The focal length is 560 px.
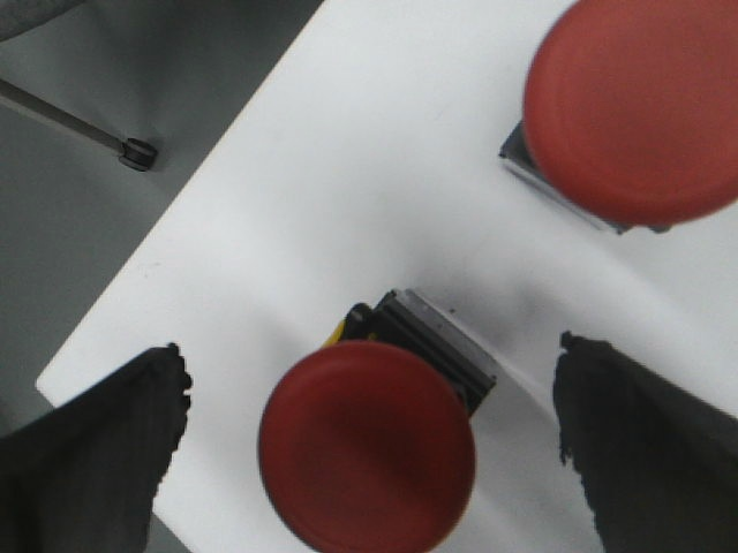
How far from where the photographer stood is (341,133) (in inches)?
6.77

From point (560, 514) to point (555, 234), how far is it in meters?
0.080

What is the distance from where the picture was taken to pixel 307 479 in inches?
3.86

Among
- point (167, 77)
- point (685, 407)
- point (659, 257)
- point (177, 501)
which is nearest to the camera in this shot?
point (685, 407)

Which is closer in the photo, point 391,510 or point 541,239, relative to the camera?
point 391,510

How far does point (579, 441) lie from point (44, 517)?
8.7 cm

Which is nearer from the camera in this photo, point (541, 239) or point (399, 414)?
point (399, 414)

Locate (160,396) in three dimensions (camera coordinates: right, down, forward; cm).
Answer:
(-3.7, 2.6, 10.1)

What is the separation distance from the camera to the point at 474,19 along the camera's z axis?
162 mm

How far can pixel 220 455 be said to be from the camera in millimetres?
185

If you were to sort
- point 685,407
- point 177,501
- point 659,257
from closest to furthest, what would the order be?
point 685,407, point 659,257, point 177,501

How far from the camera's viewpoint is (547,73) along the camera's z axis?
3.44 inches

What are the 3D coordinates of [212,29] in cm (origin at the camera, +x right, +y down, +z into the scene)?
(-27.4, -38.6, 99.1)

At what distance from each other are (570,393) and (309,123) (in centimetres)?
10.9

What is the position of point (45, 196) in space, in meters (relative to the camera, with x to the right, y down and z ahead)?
(-0.609, -0.102, 1.070)

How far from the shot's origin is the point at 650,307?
0.509 feet

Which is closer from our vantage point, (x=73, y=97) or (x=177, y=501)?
(x=177, y=501)

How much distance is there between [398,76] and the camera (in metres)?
0.168

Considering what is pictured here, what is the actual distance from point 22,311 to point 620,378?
1238 mm

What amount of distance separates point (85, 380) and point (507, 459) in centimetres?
14.2

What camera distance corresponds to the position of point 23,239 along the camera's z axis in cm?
108.8

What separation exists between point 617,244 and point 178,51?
100.5 cm

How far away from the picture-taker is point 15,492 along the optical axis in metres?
0.061
